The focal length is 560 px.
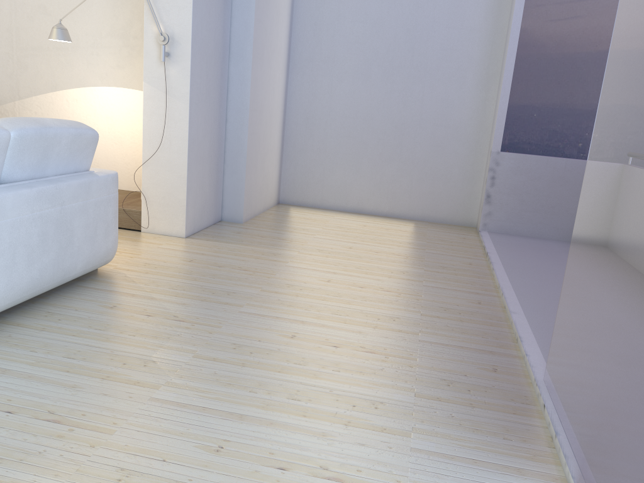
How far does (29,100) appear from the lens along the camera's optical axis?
489cm

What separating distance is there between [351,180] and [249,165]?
1.30 metres

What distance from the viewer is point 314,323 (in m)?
2.72

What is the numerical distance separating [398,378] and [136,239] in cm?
241

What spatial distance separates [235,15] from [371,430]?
3611 millimetres

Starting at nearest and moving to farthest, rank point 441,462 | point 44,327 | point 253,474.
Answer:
point 253,474 → point 441,462 → point 44,327

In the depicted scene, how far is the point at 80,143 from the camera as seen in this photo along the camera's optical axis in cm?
286

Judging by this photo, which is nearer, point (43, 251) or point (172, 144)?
point (43, 251)

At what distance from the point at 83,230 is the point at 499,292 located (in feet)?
8.00

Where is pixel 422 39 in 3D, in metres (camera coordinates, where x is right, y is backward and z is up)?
(0.95, -5.27, 1.90)

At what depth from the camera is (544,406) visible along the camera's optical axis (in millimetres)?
2059

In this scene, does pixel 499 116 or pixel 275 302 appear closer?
pixel 275 302

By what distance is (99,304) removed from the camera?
2.72m

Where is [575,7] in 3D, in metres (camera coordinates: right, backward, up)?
(3.65, -8.04, 3.38)

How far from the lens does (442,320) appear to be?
2.92m

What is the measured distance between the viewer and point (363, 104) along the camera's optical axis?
550cm

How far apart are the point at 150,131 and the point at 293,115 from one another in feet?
6.51

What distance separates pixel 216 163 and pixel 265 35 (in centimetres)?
119

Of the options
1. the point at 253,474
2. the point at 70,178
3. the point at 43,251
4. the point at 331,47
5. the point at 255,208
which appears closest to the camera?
the point at 253,474

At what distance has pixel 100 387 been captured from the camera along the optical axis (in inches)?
77.4

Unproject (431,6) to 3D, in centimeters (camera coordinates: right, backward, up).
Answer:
(102, -519, 219)

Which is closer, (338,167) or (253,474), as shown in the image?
(253,474)

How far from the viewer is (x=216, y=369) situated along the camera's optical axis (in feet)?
7.13
